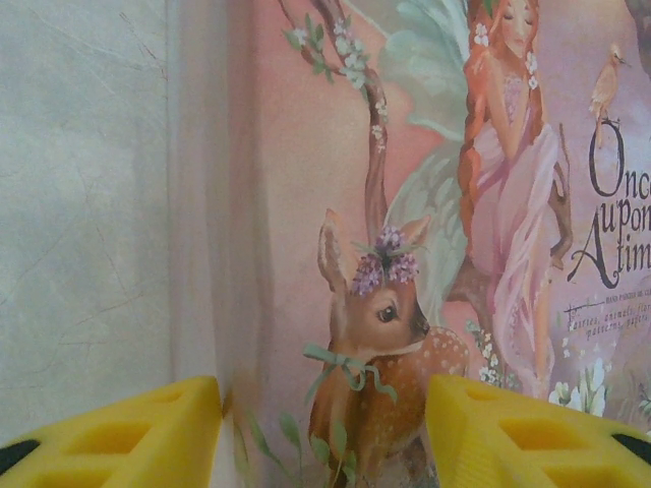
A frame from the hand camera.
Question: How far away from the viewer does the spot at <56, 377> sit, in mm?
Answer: approximately 127 millimeters

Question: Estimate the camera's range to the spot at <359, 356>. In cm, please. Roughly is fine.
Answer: approximately 8 centimeters

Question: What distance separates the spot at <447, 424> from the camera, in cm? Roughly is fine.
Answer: approximately 8 centimeters

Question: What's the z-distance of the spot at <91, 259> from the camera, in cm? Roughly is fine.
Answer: approximately 13 centimeters

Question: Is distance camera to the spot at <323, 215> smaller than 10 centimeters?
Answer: yes

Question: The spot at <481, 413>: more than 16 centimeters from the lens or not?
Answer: no

